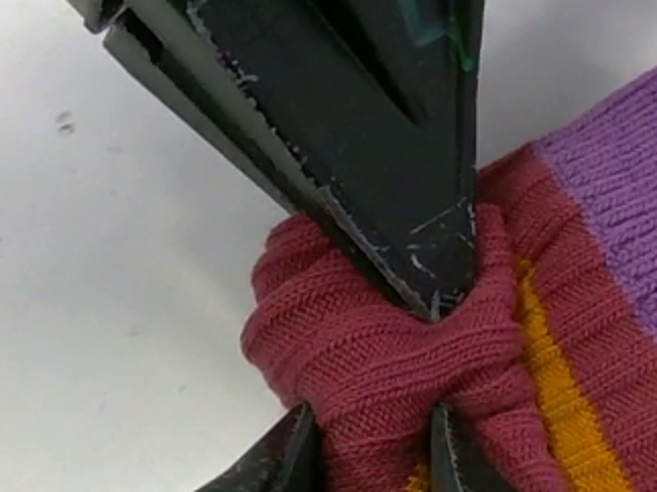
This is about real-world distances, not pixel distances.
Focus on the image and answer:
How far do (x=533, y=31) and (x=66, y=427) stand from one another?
5.94 inches

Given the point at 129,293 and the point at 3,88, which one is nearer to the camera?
the point at 129,293

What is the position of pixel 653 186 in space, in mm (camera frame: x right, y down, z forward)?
(62, -12, 149)

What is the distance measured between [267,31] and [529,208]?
6.3 centimetres

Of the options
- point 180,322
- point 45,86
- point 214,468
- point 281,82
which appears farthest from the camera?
point 45,86

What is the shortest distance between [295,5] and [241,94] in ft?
0.055

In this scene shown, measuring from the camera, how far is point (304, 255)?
0.147 meters

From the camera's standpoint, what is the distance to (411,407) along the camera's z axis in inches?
5.17

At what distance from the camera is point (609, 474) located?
13.0cm

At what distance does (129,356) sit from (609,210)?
0.373 ft

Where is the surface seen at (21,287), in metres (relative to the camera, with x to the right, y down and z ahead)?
(-0.078, 0.011, 0.211)

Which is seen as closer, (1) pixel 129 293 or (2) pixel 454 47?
(2) pixel 454 47

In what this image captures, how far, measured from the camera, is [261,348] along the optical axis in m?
0.146

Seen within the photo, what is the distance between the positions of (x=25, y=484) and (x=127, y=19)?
4.14 inches

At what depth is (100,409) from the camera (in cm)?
18.7

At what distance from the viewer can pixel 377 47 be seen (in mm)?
133

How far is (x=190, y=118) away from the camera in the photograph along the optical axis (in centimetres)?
16.1

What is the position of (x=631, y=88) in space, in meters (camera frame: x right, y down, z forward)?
(0.061, -0.032, 0.160)

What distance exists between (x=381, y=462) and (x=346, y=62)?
65 millimetres

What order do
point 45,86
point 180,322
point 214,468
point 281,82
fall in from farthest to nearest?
point 45,86
point 180,322
point 214,468
point 281,82

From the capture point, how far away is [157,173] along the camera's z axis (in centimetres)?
21.8

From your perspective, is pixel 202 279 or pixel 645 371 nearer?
pixel 645 371

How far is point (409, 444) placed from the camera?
13.1 centimetres
